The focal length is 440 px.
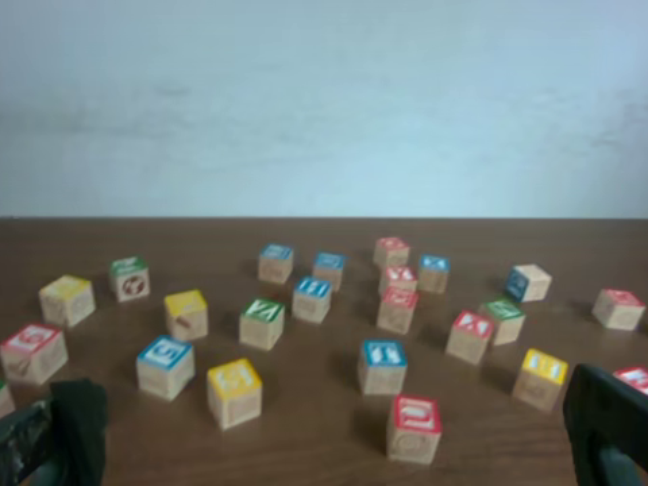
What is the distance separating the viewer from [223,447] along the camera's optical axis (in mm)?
295

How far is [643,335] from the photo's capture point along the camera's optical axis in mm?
460

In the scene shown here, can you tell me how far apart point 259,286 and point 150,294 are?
112mm

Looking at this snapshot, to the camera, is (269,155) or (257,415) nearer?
(257,415)

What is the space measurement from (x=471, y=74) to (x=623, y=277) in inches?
13.35

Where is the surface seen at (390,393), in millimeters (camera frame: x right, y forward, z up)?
(54, 352, -121)

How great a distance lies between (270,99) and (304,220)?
6.99 inches

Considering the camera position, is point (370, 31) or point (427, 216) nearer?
point (370, 31)

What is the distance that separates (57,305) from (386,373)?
0.291m

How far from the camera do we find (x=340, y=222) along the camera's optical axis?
65.5cm

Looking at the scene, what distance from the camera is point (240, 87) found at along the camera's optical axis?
0.556m

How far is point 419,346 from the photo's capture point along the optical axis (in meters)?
0.413

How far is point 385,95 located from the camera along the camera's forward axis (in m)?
0.596

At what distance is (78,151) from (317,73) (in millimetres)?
320

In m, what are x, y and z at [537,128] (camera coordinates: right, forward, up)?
(0.325, 0.665, 0.173)

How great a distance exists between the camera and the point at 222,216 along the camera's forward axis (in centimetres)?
62.9

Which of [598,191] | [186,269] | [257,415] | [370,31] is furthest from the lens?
[598,191]

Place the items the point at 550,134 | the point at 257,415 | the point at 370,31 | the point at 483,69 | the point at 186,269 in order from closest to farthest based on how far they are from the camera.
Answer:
1. the point at 257,415
2. the point at 186,269
3. the point at 370,31
4. the point at 483,69
5. the point at 550,134

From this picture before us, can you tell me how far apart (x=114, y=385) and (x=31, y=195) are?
14.16 inches

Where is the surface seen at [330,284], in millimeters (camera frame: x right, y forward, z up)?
(6, 433, -41)

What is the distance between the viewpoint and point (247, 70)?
0.548 metres

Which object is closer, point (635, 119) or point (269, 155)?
point (269, 155)

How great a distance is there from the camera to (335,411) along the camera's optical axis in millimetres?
333
